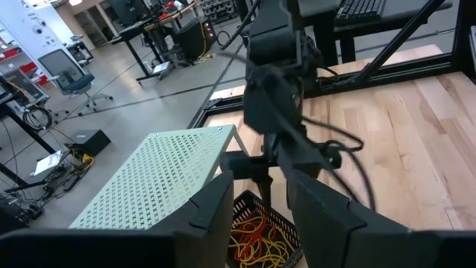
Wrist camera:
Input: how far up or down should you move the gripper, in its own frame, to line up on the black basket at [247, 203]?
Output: 231 mm down
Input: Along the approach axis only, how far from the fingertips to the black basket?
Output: Approx. 304 mm
